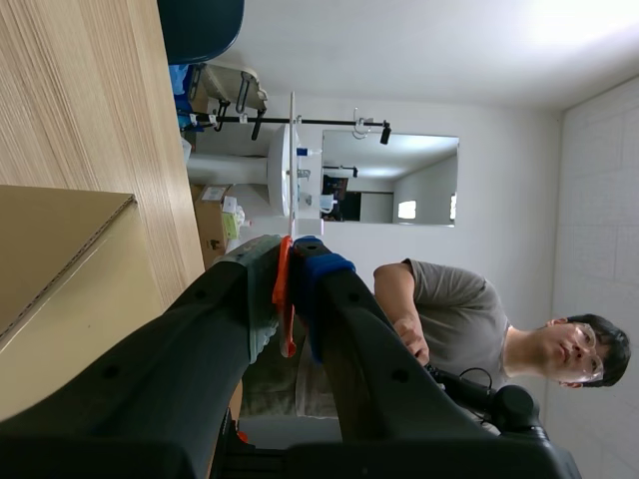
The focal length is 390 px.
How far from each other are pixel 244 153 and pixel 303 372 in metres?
1.693

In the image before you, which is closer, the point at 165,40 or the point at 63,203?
the point at 63,203

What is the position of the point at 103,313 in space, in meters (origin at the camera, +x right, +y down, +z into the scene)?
(-0.082, 0.028, 0.143)

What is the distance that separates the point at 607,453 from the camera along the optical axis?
1972mm

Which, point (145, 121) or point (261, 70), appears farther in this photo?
point (261, 70)

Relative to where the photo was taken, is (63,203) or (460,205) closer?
(63,203)

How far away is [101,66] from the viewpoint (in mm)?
313

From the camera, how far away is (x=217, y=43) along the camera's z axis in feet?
1.606

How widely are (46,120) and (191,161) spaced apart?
208.4cm

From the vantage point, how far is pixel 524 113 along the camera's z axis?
2396 millimetres

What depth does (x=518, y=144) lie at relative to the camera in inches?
94.88

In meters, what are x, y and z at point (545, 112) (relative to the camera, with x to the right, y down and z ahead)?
(1.363, -0.775, 2.392)

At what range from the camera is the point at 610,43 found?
1.593 meters

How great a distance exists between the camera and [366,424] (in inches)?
2.56

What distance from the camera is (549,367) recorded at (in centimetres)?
91.2

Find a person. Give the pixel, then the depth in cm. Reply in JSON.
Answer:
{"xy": [470, 319], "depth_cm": 95.2}

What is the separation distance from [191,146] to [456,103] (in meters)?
1.598

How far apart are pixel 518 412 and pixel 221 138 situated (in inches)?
83.01

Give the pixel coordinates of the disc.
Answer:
(292, 151)
